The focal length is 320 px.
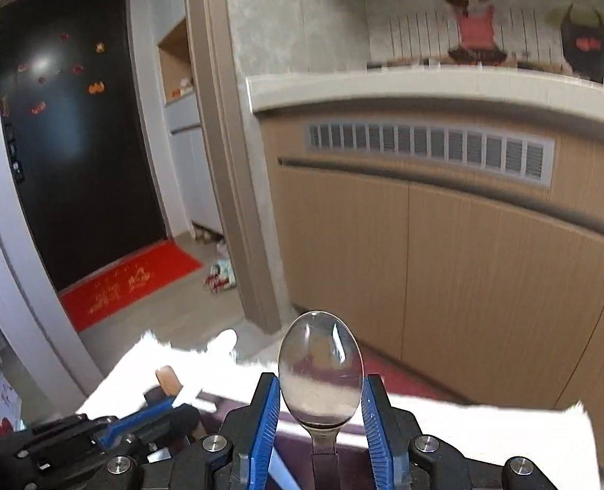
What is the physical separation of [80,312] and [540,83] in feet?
7.060

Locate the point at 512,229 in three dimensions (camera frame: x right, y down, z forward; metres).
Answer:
(0.374, -0.042, 0.493)

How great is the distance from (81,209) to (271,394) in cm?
233.2

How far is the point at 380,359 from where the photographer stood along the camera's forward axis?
3.183 ft

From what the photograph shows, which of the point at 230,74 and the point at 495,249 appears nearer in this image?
the point at 495,249

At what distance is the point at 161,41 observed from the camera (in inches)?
65.06

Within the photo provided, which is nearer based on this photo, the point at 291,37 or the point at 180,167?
the point at 291,37

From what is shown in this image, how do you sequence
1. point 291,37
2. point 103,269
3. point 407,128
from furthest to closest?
point 103,269 > point 291,37 > point 407,128

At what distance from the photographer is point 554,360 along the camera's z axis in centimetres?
47.4

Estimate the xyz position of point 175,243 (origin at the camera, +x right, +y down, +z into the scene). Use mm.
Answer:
(-917, -33, 2231)

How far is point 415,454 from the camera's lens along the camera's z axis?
6.6cm

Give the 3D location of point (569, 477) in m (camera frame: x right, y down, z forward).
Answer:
(0.240, 0.195, 0.154)

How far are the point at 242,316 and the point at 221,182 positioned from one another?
592 mm

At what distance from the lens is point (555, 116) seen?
364 millimetres

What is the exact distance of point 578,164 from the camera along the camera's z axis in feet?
1.179

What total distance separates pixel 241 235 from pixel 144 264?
129.7 cm

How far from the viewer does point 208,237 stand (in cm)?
213.6

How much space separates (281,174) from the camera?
0.968 meters

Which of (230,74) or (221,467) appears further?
(230,74)

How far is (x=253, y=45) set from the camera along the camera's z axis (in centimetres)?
85.9

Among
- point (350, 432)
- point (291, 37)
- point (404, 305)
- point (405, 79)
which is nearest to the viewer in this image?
point (350, 432)

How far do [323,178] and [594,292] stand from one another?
680 millimetres

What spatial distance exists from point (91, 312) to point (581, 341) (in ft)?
6.804
